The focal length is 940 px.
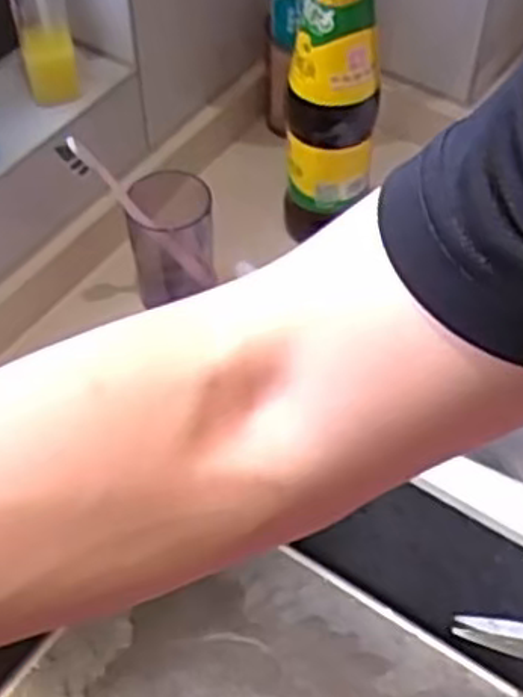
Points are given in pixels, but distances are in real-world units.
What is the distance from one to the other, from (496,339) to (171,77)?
979 mm

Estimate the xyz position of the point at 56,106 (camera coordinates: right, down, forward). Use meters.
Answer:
(-0.157, -0.183, 0.731)

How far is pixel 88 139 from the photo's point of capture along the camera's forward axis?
0.754 m

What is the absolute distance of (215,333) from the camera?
278 millimetres

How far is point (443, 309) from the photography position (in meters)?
0.228

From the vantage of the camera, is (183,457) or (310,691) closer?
(183,457)

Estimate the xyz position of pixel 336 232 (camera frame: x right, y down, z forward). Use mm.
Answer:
(21, -32, 271)

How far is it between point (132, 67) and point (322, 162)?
171mm

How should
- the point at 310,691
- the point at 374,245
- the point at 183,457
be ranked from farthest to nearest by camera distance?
1. the point at 310,691
2. the point at 183,457
3. the point at 374,245

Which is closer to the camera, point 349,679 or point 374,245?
point 374,245

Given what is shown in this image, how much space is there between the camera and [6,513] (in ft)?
0.902

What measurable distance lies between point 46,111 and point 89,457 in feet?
1.688

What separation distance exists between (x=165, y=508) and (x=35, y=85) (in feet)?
1.709

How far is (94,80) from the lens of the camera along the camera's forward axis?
765 millimetres

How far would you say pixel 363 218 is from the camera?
10.25 inches

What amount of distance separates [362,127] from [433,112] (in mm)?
193

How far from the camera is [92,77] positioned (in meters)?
0.769

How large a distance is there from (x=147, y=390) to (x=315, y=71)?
472mm

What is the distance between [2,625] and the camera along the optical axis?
29.2cm

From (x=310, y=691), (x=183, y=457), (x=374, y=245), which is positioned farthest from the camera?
(x=310, y=691)

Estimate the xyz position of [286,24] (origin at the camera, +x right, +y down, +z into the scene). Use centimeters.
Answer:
(2.0, -27.3, 82.8)

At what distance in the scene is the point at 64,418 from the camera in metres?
0.271

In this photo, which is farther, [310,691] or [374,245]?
[310,691]
